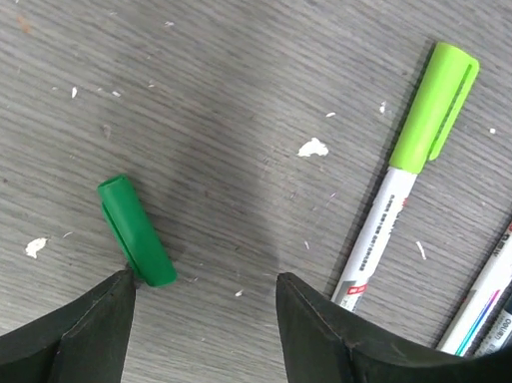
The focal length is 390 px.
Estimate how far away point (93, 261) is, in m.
0.147
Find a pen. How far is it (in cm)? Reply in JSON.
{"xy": [509, 253], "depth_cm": 15.4}
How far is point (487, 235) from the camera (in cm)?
16.0
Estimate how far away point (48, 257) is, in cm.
14.5
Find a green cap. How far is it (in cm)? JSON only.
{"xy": [451, 69], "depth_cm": 12.4}
